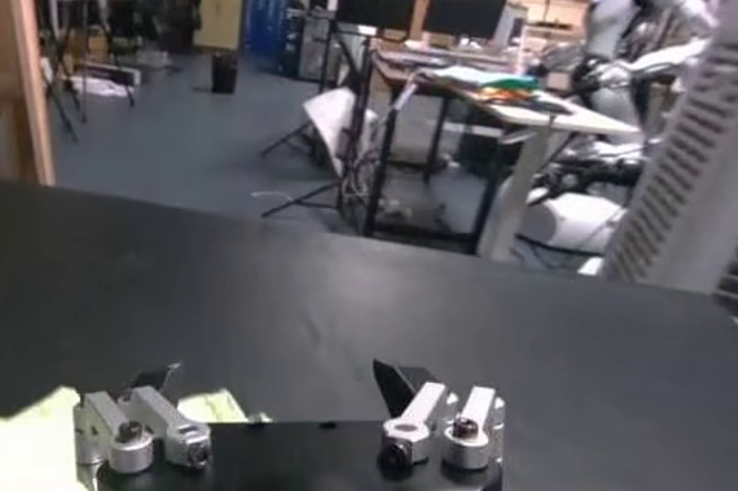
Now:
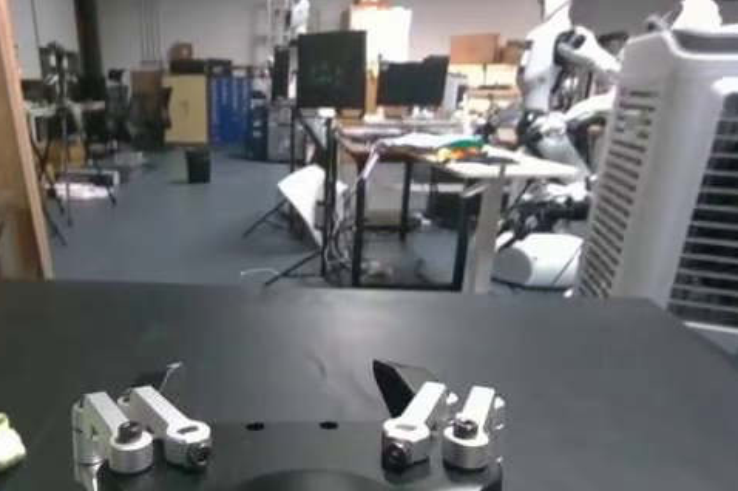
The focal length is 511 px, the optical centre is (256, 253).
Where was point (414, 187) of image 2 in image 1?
[447, 125]
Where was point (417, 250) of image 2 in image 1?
[440, 194]
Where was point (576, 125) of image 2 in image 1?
[641, 78]
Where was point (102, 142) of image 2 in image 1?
[127, 37]
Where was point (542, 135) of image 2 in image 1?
[600, 84]
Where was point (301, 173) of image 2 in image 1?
[330, 96]
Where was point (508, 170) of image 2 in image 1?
[558, 120]
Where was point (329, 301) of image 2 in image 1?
[334, 250]
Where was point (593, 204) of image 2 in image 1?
[648, 171]
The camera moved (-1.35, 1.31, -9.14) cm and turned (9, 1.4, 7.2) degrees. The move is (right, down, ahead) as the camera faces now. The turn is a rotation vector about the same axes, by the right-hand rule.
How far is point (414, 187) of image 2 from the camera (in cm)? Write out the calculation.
Same point in image 1: (447, 125)
Lens distortion: small
Corrected for the turn = (447, 125) rotated by (-9, -1.4, -7.2) degrees = (416, 187)
Disparity in x = 416 - 414 = 2 px, too small to triangulate
Estimated depth ≈ 415.5 cm
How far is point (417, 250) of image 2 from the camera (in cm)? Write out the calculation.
Same point in image 1: (440, 194)
Lens distortion: small
Corrected for the turn = (440, 194) rotated by (-9, -1.4, -7.2) degrees = (421, 253)
Disparity in x = 421 - 417 = 4 px, too small to triangulate
Estimated depth ≈ 323.8 cm
